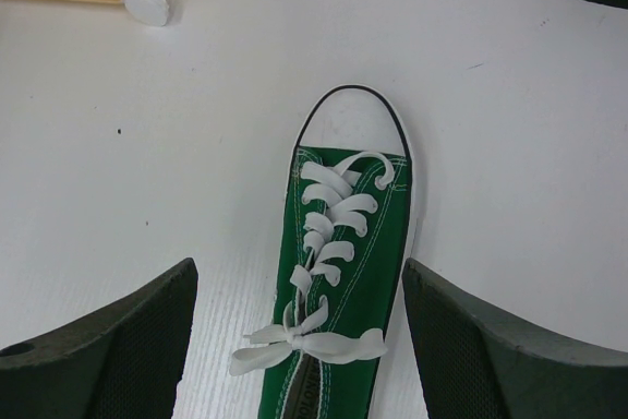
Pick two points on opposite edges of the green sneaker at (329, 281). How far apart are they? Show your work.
True size ≈ 7.3 cm
Edge pixels: (279, 268), (394, 299)
Size in pixels = √((394 - 279)² + (299 - 268)²) = 119 px
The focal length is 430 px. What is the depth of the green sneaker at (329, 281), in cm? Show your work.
Depth = focal length · true size / size in pixels = 430 · 7.3 / 119 = 26.4 cm
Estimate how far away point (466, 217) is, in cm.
29.5
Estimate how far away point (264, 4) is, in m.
0.37
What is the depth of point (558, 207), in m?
0.29
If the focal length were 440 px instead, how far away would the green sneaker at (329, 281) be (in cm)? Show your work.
Depth = focal length · true size / size in pixels = 440 · 7.3 / 119 = 27.0 cm
